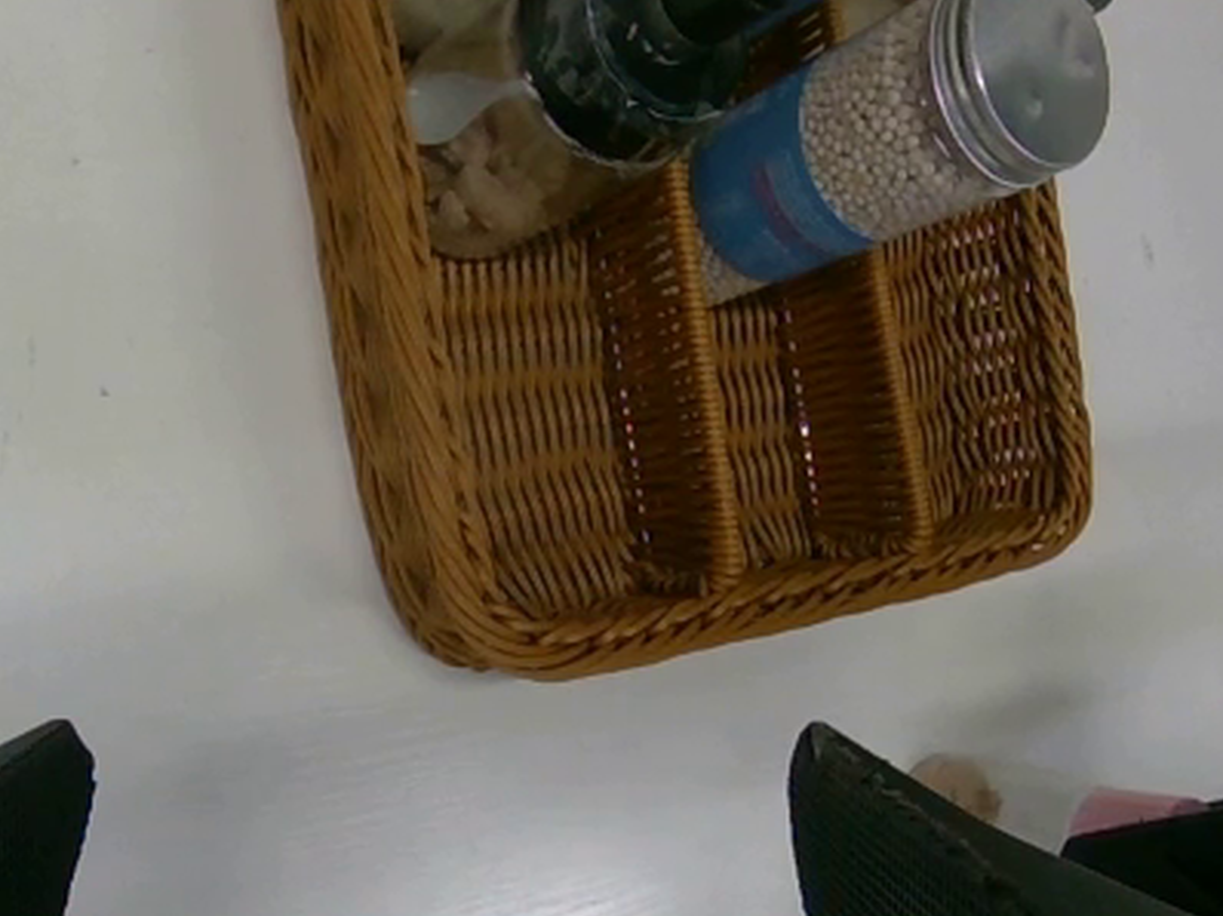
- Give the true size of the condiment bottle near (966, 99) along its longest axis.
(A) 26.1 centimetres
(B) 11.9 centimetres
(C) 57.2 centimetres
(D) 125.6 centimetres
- B
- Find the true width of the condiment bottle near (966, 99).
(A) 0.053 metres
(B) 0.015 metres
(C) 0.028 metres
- A
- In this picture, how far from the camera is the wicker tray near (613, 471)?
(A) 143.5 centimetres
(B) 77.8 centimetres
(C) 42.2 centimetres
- C
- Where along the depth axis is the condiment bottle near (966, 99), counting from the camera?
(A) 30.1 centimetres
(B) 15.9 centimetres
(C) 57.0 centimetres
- A
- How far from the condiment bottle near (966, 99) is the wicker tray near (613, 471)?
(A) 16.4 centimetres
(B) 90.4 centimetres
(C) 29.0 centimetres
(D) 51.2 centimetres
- A
